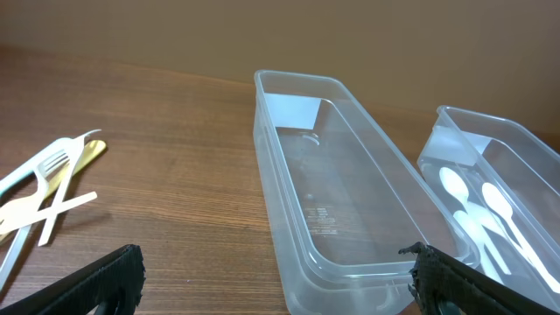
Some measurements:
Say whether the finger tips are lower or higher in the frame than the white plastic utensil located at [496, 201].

In the frame, the finger tips appear lower than the white plastic utensil located at [496, 201].

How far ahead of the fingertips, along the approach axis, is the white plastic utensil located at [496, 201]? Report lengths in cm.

Roughly 25.6 centimetres ahead of the tips.

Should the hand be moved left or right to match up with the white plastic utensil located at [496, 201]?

Right!

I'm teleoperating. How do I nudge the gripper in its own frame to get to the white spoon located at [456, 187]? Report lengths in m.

The hand-frame displacement from the fingertips to the white spoon located at [456, 187] is 0.257 metres to the right, 0.147 metres down and 0.281 metres forward.

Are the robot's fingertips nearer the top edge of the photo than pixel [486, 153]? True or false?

False.

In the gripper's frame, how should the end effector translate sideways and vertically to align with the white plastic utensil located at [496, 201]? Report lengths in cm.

You'd move 30.2 centimetres to the right and 15.5 centimetres down.

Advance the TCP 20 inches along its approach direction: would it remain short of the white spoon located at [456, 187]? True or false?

false

